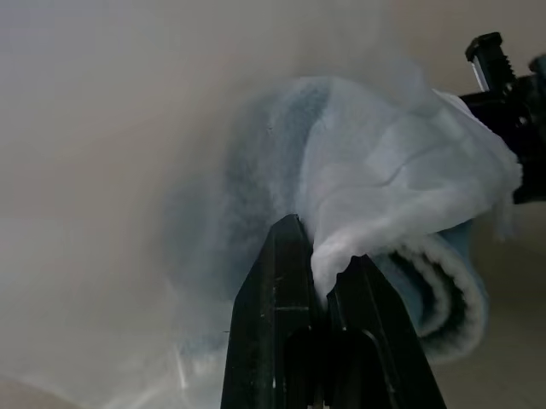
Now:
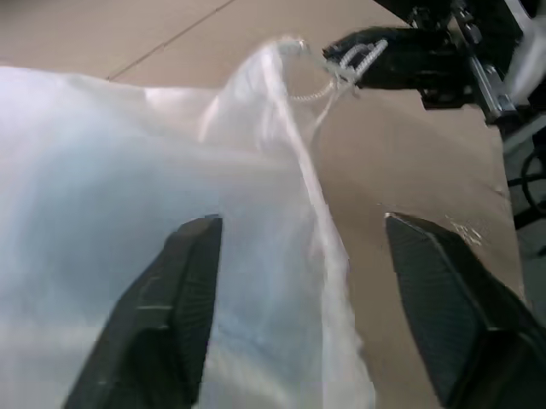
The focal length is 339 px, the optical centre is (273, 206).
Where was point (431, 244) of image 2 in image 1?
on the gripper
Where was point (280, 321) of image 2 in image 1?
out of view
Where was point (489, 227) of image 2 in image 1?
out of view
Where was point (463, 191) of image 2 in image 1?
out of view
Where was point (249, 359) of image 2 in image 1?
out of view
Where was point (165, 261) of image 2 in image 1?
on the gripper
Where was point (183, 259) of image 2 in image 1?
on the gripper
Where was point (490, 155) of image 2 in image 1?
out of view
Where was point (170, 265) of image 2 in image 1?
on the gripper
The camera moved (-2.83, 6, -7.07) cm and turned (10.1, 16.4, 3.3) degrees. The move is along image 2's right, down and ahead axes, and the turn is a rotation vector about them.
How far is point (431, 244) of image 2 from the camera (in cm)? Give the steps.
Match in image 1: it moves with the camera, so can't triangulate
Depth ≈ 7.6 cm
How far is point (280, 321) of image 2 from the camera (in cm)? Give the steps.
Match in image 1: out of view, so can't triangulate
Depth ≈ 17.7 cm
